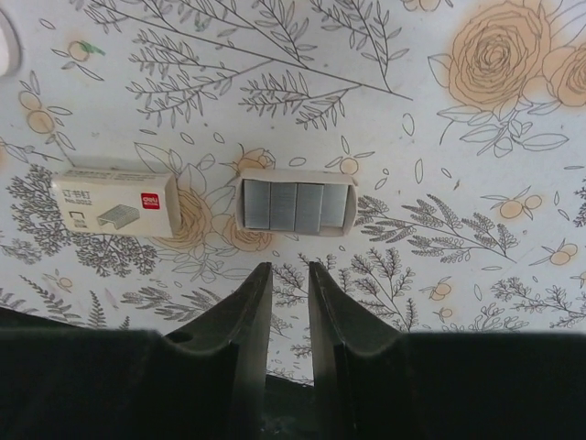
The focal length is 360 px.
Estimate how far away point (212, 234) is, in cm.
20.1
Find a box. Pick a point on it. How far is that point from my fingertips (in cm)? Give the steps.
Where the fingertips would meet: at (290, 270), depth ≈ 14.9 cm
Box: at (98, 201), depth ≈ 17.2 cm
Forward = object depth - fingertip depth = 17.2 - 14.9 = 2.3 cm
Right of the fingertips ≈ -9.2 cm
Down from the fingertips ≈ -3.0 cm
Distance = sqrt(forward^2 + right^2 + down^2) = sqrt(2.3^2 + (-9.2)^2 + (-3.0)^2) = 9.9 cm
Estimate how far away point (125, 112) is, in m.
0.168
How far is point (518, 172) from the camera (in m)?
0.177
